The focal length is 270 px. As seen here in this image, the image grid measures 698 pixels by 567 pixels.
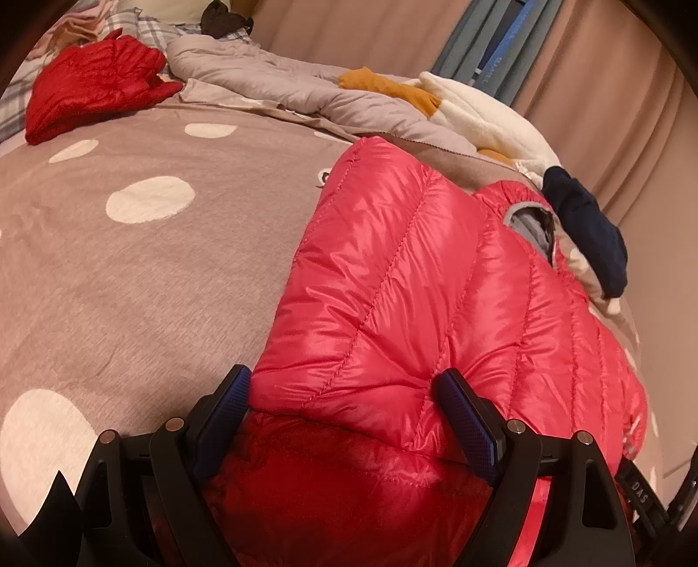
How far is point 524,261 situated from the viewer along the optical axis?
0.455 feet

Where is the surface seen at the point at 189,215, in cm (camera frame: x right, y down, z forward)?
(-9.9, -5.3, 14.2)

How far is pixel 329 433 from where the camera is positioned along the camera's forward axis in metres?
0.080

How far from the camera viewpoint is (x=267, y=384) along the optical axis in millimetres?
84

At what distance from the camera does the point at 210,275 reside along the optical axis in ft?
0.398

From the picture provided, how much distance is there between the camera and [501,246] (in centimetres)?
13.1

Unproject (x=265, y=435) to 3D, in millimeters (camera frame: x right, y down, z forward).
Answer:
(-27, 45, 79)

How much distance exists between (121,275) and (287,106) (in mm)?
458

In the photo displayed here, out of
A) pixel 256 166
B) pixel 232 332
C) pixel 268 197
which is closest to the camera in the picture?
pixel 232 332

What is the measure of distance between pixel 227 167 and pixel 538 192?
19.13 inches

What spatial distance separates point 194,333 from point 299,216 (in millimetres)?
115

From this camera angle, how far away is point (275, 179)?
20.7 centimetres

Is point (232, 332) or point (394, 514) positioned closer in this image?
point (394, 514)

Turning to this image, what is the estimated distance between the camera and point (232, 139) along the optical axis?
239 millimetres

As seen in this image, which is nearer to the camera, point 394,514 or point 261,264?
point 394,514

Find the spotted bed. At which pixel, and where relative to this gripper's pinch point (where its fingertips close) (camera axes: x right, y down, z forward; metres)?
(153,271), offset (-0.097, -0.049, -0.022)

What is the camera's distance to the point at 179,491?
1.55 inches

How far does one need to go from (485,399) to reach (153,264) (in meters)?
0.159
